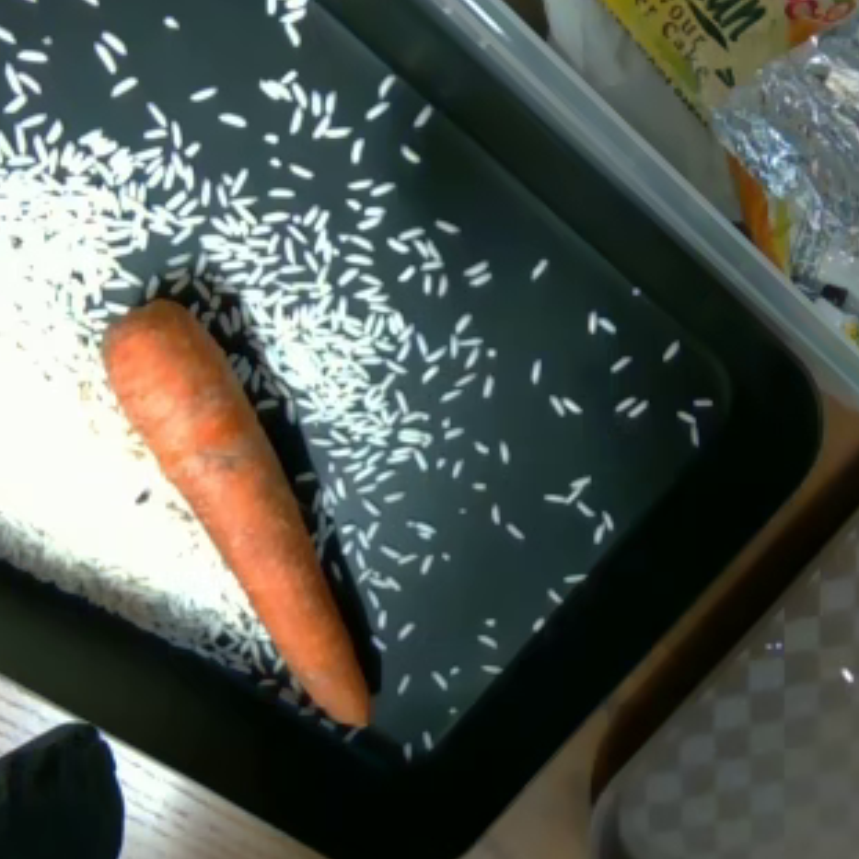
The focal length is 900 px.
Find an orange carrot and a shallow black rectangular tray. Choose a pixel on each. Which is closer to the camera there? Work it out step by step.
Orange carrot: at (172, 379), depth: about 21.8 cm
Shallow black rectangular tray: at (393, 813), depth: about 28.3 cm
Comparison: 21.8 < 28.3
Closer: orange carrot
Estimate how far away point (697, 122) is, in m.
0.233
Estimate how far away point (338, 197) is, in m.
0.237
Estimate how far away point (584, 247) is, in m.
0.251
